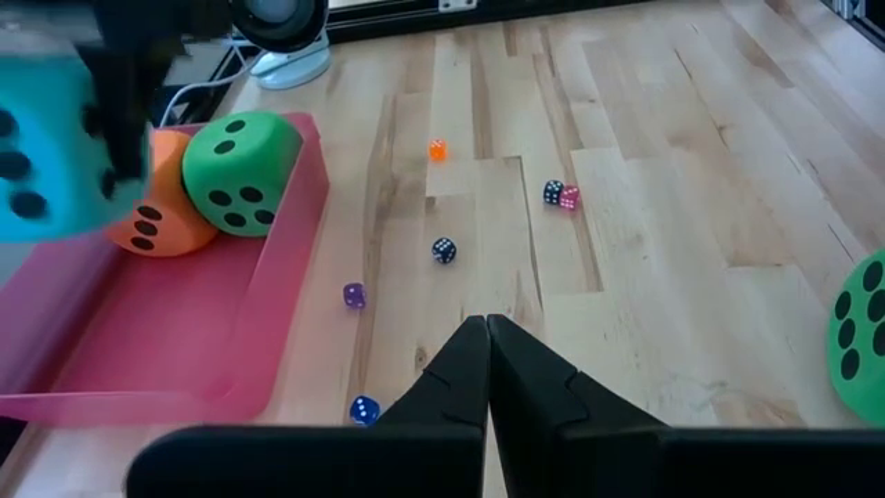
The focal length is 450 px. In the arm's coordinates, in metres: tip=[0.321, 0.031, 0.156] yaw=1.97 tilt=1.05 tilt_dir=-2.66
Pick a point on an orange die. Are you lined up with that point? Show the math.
Orange die: at (163, 230)
Where the gripper would land if it went straight down: (513, 492)
Offset right in the image ≈ -0.261 m
Offset up in the image ≈ 0.190 m
Image right, in the arm's axes = (cos(yaw), sin(yaw)) = (cos(1.97), sin(1.97)) = (-0.389, 0.921)
Image up, in the arm's axes = (-sin(yaw), cos(yaw)) = (-0.921, -0.389)
Move = offset right * image right + offset up * image up = -0.261 * (-0.389, 0.921) + 0.190 * (-0.921, -0.389) = (-0.073, -0.314) m
Target = tip + move = (0.321, 0.031) + (-0.073, -0.314) = (0.248, -0.283) m
Distance to move = sqrt((-0.073)^2 + (-0.314)^2) = 0.322 m
Lined up (within 0.02 m)? 0.322 >= 0.02, so no
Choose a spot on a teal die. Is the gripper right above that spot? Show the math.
Teal die: at (62, 195)
Where the gripper would land if it went straight down: (513, 492)
Offset right in the image ≈ -0.197 m
Offset up in the image ≈ 0.102 m
Image right, in the arm's axes = (cos(yaw), sin(yaw)) = (cos(1.97), sin(1.97)) = (-0.389, 0.921)
Image up, in the arm's axes = (-sin(yaw), cos(yaw)) = (-0.921, -0.389)
Move = offset right * image right + offset up * image up = -0.197 * (-0.389, 0.921) + 0.102 * (-0.921, -0.389) = (-0.017, -0.221) m
Target = tip + move = (0.321, 0.031) + (-0.017, -0.221) = (0.304, -0.190) m
Distance to move = sqrt((-0.017)^2 + (-0.221)^2) = 0.222 m
Lined up (within 0.02 m)? 0.222 >= 0.02, so no
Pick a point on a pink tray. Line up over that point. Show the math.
Pink tray: at (143, 338)
Where the gripper would land if it went straight down: (513, 492)
Offset right in the image ≈ -0.270 m
Offset up in the image ≈ 0.114 m
Image right, in the arm's axes = (cos(yaw), sin(yaw)) = (cos(1.97), sin(1.97)) = (-0.389, 0.921)
Image up, in the arm's axes = (-sin(yaw), cos(yaw)) = (-0.921, -0.389)
Move = offset right * image right + offset up * image up = -0.270 * (-0.389, 0.921) + 0.114 * (-0.921, -0.389) = (0.000, -0.293) m
Target = tip + move = (0.321, 0.031) + (0.000, -0.293) = (0.321, -0.262) m
Distance to move = sqrt(0.000^2 + (-0.293)^2) = 0.293 m
Lined up to begin with (within 0.02 m)? 0.293 >= 0.02, so no
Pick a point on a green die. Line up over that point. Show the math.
Green die: at (241, 154)
Where the gripper would land if it went straight down: (513, 492)
Offset right in the image ≈ -0.180 m
Offset up in the image ≈ 0.219 m
Image right, in the arm's axes = (cos(yaw), sin(yaw)) = (cos(1.97), sin(1.97)) = (-0.389, 0.921)
Image up, in the arm's axes = (-sin(yaw), cos(yaw)) = (-0.921, -0.389)
Move = offset right * image right + offset up * image up = -0.180 * (-0.389, 0.921) + 0.219 * (-0.921, -0.389) = (-0.132, -0.251) m
Target = tip + move = (0.321, 0.031) + (-0.132, -0.251) = (0.189, -0.220) m
Distance to move = sqrt((-0.132)^2 + (-0.251)^2) = 0.284 m
Lined up to begin with (within 0.02 m)? 0.284 >= 0.02, so no
